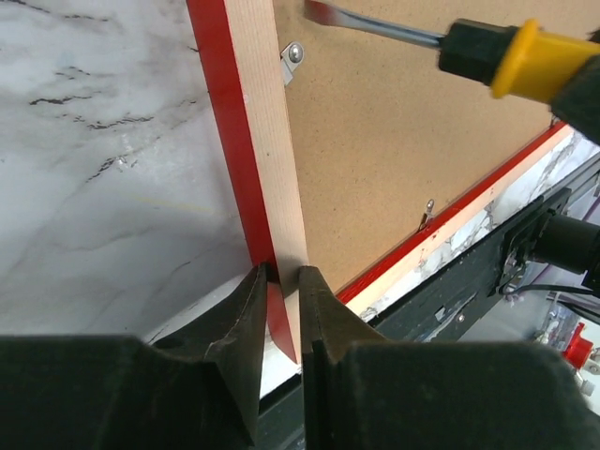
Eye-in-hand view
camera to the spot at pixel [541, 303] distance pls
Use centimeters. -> 70.7 centimeters
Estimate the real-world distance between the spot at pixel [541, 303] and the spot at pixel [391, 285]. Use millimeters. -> 634 millimeters
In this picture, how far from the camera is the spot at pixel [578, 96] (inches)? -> 3.1 inches
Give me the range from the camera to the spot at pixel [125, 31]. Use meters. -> 0.097 meters
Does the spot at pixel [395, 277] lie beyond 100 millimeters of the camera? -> Yes
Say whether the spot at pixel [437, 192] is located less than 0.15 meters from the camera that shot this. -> No
